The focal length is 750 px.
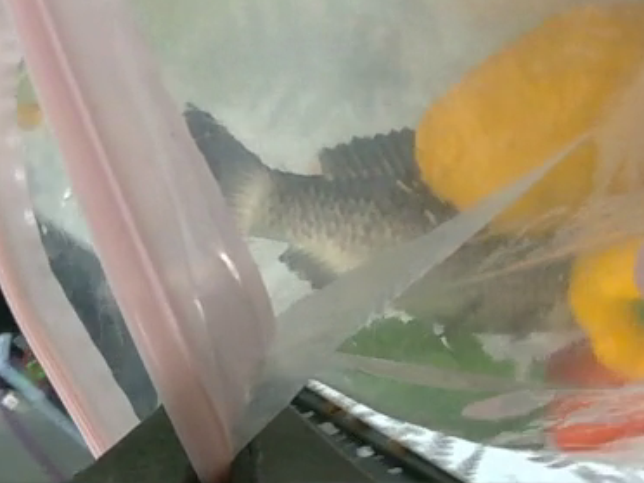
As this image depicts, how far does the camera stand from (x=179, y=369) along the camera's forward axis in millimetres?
96

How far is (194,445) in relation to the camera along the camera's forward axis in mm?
87

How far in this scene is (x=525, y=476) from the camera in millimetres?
385

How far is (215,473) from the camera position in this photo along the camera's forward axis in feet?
0.259
